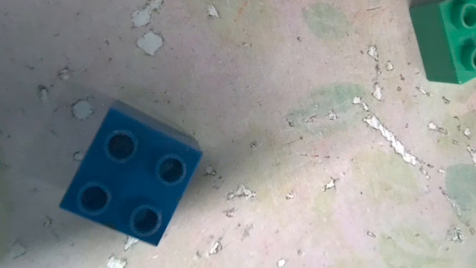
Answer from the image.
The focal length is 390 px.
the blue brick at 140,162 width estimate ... 3cm
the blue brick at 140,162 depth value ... 12cm
